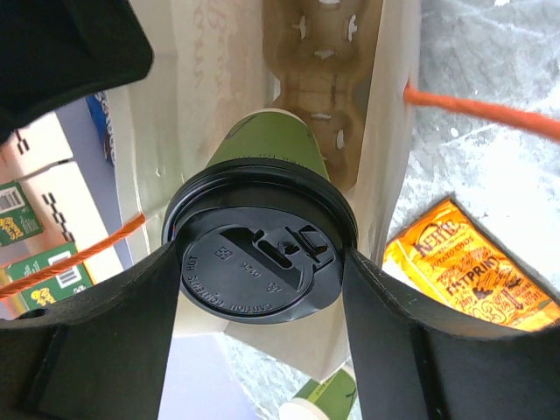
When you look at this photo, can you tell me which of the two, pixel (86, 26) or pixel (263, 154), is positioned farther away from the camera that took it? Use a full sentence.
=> Between pixel (86, 26) and pixel (263, 154), the greater distance from the camera belongs to pixel (263, 154).
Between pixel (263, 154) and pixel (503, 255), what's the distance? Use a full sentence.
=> The distance from pixel (263, 154) to pixel (503, 255) is 292 millimetres.
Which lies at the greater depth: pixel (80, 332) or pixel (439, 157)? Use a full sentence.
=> Of the pair pixel (80, 332) and pixel (439, 157), the one farther out is pixel (439, 157).
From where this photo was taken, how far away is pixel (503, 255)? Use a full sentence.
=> Pixel (503, 255) lies at roughly 323 millimetres from the camera.
